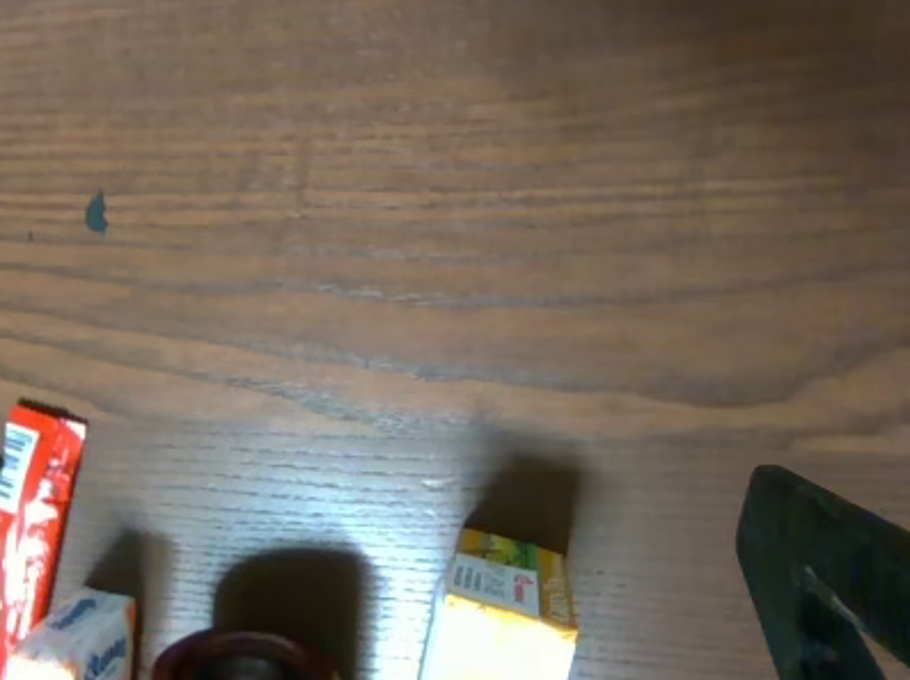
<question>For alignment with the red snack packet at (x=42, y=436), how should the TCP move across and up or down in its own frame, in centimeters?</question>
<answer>12 centimeters left and 11 centimeters down</answer>
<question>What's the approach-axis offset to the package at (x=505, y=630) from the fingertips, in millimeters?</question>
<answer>76 millimeters</answer>
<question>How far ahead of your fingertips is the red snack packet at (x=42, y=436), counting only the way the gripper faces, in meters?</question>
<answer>0.17 meters</answer>
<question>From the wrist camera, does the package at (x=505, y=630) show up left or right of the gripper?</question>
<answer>right</answer>
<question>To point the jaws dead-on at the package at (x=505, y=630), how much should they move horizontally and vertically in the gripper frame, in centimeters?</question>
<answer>4 centimeters right and 11 centimeters down</answer>
